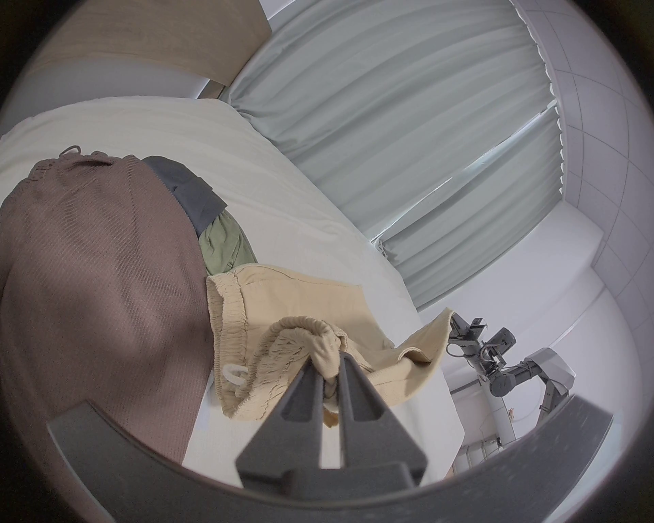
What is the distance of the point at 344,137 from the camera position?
92.0cm

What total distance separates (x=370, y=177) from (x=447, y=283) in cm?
158.6

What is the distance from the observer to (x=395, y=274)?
57.69 inches

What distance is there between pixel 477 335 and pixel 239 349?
0.48 m

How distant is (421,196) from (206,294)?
1418mm

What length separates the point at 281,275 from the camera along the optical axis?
0.920 feet

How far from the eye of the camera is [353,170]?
3.468 ft

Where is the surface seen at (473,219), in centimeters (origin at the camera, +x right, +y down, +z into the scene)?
(136.5, -39.2, 132.8)

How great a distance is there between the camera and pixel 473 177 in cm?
105.5

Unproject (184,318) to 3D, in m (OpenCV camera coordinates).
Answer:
(-0.137, 0.055, 0.138)

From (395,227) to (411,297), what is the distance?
98.9 centimetres

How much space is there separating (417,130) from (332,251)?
0.99m

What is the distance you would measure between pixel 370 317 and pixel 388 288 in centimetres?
50.0

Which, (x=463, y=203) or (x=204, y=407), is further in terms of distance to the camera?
(x=463, y=203)

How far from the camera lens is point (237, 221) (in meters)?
0.30

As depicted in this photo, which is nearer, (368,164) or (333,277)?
(333,277)

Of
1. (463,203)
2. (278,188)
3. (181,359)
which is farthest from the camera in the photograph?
(463,203)

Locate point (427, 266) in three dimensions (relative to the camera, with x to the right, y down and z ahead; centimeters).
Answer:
(106.0, 5.2, 171.7)

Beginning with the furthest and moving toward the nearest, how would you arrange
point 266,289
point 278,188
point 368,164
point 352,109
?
1. point 368,164
2. point 352,109
3. point 278,188
4. point 266,289

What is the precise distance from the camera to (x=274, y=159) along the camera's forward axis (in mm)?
730

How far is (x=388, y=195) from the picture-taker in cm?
118.1

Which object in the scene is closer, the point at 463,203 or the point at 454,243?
the point at 463,203

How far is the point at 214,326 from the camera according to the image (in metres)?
0.17
